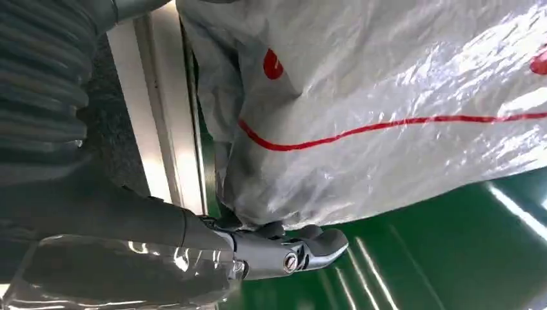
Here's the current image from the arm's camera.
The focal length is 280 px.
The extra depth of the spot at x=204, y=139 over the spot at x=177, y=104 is 2.9 cm.
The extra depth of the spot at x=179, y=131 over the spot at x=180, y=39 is 4.3 cm.
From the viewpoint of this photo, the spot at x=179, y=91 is 18.7 cm away.
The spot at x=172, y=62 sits 17.4 cm from the camera.
